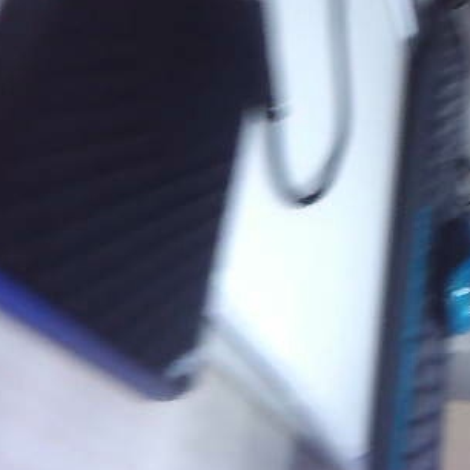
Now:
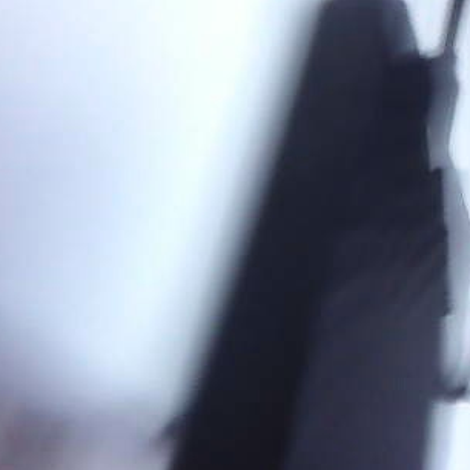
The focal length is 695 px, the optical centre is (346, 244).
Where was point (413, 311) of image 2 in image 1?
[219, 78]
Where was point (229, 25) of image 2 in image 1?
out of view
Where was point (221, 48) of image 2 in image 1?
out of view
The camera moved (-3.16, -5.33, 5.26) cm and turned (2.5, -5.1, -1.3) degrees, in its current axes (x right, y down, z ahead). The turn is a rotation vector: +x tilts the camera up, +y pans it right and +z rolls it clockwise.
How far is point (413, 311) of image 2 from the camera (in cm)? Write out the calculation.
Same point in image 1: (219, 78)
Lens distortion: small
With the camera's turn undone = (219, 78) rotated by (-2.5, 5.1, 1.3) degrees = (286, 109)
Parallax in y = 109 − 311 = -202 px
Pixels from centre = 109 − 244 = -135 px
Depth = (focal length × move down − pixels from centre × move ahead) ÷ parallax = (695 × (-5.33) − (-135) × 5.26) ÷ (-202) = (-3704.35 − (-710.1)) ÷ (-202) = -2994.25 ÷ (-202) = 14.8 cm
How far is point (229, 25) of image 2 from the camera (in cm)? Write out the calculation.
Same point in image 1: out of view, so can't triangulate
Estimated depth ≈ 9.9 cm
